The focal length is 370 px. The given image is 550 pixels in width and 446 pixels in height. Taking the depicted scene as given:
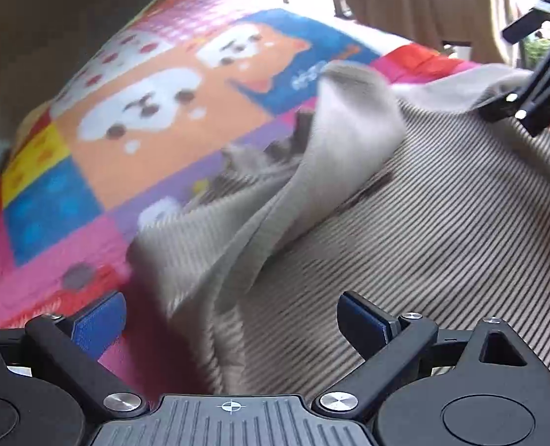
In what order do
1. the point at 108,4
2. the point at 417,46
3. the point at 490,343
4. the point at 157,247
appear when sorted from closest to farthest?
1. the point at 490,343
2. the point at 157,247
3. the point at 417,46
4. the point at 108,4

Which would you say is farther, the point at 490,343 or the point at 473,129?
the point at 473,129

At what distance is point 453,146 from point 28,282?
0.359 meters

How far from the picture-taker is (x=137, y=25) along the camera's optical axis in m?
0.542

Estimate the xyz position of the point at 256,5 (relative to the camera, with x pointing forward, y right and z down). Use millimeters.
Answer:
(534, -22, -358)

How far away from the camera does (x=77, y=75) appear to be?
481 millimetres

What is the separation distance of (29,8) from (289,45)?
43.28 inches

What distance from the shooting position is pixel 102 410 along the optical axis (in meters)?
0.058

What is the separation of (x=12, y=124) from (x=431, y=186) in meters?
1.131

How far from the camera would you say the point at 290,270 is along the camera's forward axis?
0.711ft

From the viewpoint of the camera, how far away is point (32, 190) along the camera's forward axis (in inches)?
12.55

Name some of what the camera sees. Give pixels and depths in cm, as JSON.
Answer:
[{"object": "striped garment", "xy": [450, 226], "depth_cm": 21.5}, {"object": "colourful puppy quilt", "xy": [150, 103], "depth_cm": 37.9}]

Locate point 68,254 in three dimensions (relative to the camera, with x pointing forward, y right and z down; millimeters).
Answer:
(272, -170, 27)

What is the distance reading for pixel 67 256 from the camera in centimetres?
27.0

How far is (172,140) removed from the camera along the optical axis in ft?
1.148

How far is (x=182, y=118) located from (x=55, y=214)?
164mm

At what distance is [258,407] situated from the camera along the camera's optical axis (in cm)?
6.3

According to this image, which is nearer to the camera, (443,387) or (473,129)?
(443,387)
